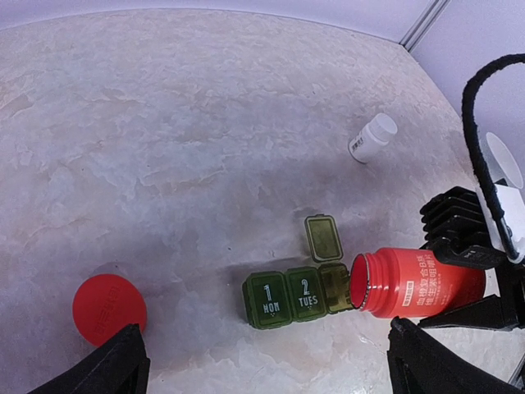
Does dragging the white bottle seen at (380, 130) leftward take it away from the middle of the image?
no
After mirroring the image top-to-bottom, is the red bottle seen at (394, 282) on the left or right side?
right
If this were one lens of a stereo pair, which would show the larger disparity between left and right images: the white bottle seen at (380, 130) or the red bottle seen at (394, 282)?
the red bottle
